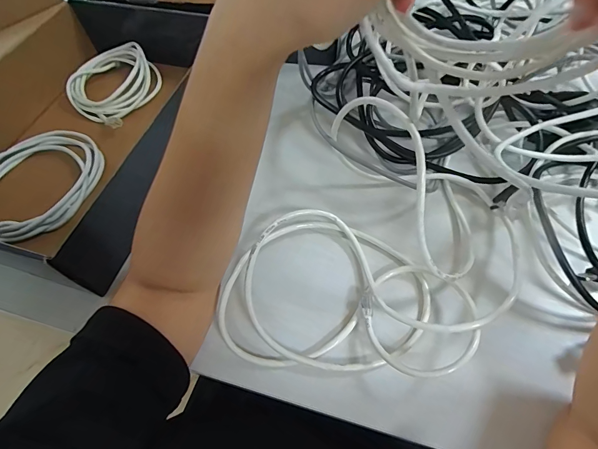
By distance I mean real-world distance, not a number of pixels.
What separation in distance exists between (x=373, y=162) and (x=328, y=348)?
212 mm

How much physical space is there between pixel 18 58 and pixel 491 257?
0.580 m

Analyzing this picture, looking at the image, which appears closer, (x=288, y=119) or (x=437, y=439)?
(x=437, y=439)

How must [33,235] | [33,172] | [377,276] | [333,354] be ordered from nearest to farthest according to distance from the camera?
[333,354] → [377,276] → [33,235] → [33,172]

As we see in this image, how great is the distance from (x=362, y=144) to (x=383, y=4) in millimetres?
245

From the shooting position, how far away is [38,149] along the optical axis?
0.429 meters

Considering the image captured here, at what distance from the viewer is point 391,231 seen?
349 mm

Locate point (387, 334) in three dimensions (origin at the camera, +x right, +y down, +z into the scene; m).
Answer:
(0.074, 0.092, 0.295)

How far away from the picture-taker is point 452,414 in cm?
26.2

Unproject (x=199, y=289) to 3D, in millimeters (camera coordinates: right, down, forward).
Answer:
(-76, 50, 272)

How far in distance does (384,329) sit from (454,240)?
11.4cm

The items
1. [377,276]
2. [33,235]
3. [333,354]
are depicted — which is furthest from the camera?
[33,235]

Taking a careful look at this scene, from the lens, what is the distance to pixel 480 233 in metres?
0.340

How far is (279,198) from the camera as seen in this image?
1.253 feet

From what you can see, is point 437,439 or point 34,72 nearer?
point 437,439

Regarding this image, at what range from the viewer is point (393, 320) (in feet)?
0.988

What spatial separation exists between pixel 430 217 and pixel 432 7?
224 mm

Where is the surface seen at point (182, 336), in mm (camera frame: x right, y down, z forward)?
(-90, 87, 275)

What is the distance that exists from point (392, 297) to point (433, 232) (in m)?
0.084

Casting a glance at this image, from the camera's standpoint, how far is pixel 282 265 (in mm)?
324

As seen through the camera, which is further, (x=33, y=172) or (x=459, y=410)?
(x=33, y=172)

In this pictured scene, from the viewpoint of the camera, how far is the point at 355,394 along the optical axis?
27.7cm

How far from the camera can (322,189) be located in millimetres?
387
